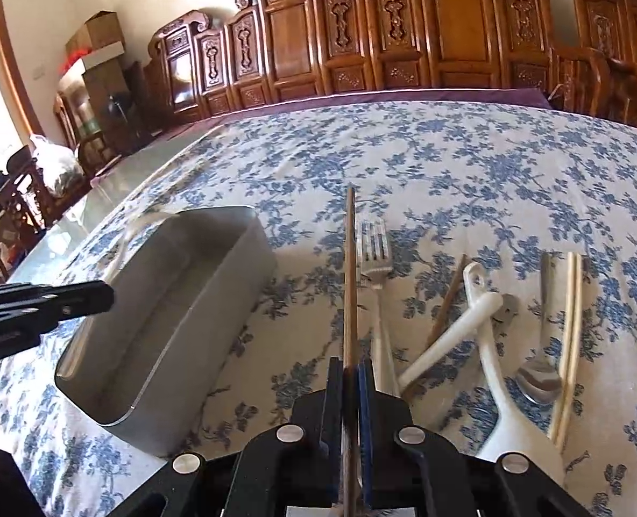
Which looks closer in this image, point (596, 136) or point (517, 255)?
point (517, 255)

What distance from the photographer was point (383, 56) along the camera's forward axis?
3.637ft

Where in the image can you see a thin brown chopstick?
[348, 291]

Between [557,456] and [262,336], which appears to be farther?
[262,336]

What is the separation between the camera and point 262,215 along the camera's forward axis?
37.7 centimetres

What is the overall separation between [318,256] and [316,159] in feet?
0.712

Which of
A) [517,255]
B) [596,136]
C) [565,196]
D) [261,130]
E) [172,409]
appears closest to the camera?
[172,409]

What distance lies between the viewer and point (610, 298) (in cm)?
17.7

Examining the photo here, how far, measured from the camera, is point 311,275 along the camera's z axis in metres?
0.278

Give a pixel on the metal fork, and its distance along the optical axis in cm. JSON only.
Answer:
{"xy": [376, 269], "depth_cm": 26.3}

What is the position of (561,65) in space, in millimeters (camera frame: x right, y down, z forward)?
(726, -633, 689)

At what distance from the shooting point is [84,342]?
0.227 m

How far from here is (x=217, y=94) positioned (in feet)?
4.986

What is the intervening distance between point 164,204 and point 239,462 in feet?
1.672

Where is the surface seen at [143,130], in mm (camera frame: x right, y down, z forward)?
(-1074, -794, 1711)

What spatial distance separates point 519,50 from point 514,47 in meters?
0.024

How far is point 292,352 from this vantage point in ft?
0.734

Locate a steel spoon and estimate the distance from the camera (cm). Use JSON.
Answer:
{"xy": [540, 377], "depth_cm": 15.5}

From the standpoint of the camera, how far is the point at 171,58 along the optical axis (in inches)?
59.89

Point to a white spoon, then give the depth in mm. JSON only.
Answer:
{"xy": [492, 350], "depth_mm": 177}

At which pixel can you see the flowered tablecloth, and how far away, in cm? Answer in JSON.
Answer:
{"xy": [486, 150], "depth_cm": 38.3}

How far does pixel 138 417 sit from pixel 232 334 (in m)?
0.100
